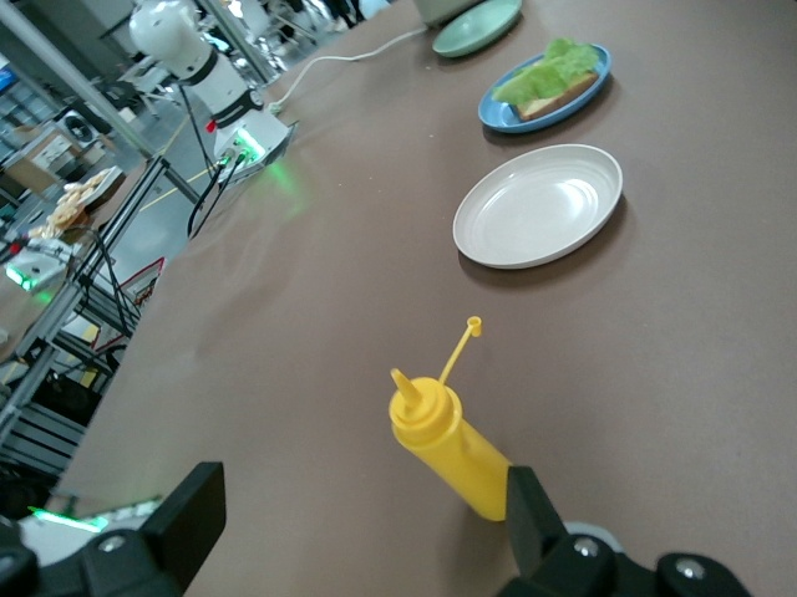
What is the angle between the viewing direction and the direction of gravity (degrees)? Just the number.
52
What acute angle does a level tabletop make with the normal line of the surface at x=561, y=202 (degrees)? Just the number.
89
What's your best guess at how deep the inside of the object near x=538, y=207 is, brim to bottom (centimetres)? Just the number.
2.1
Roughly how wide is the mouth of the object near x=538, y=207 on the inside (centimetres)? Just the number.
18.9
